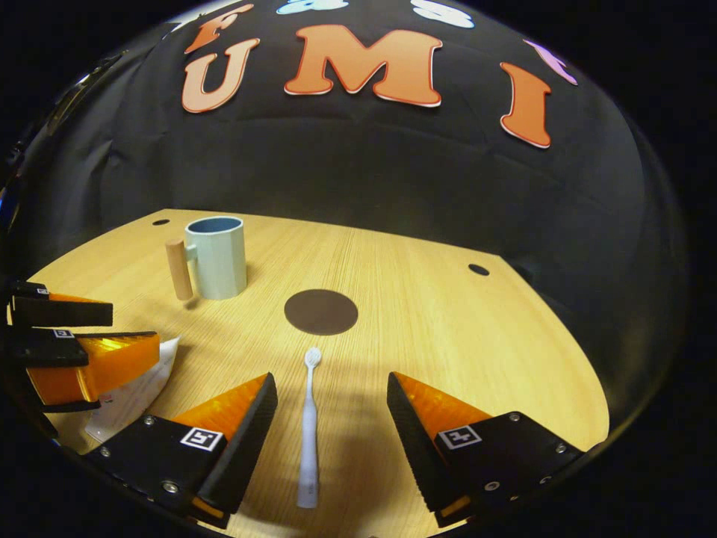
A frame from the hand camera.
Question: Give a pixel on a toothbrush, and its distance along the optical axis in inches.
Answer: [309, 427], 5 in

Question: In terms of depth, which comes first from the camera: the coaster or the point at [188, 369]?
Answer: It's the point at [188, 369].

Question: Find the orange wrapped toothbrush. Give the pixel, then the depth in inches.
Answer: I can't spot any orange wrapped toothbrush.

